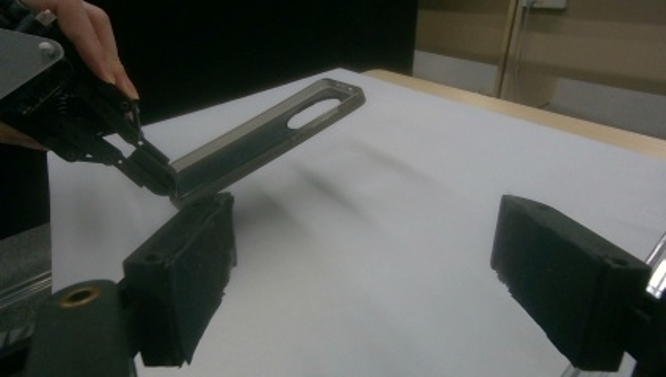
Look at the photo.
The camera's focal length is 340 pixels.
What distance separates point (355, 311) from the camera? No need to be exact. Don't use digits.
Two hundred nineteen millimetres

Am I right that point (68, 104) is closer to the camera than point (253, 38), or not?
Yes

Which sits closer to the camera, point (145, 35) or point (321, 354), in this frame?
Point (321, 354)

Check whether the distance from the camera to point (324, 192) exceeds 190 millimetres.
Yes

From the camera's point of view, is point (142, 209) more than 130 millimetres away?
Yes

